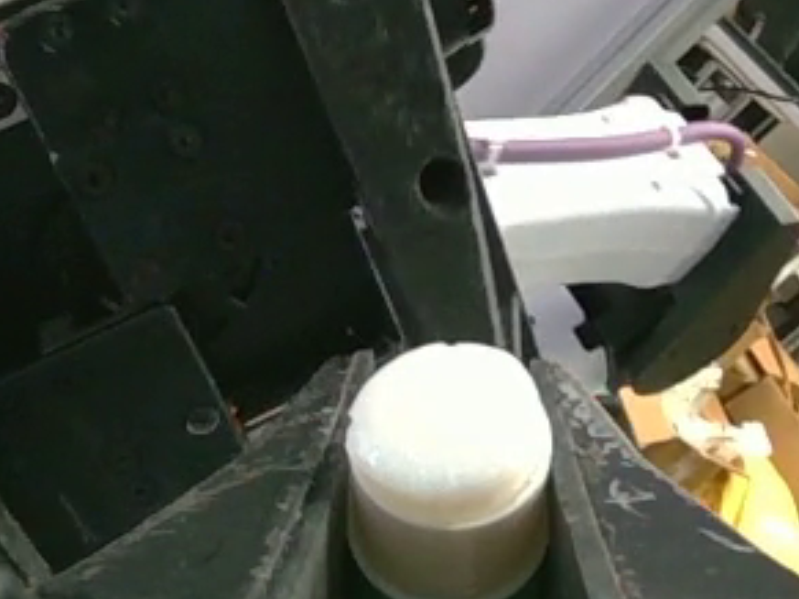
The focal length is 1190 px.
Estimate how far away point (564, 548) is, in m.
0.10
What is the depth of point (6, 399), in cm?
18.0
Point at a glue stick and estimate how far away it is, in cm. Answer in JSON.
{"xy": [446, 438], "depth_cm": 9.8}
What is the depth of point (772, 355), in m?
3.92
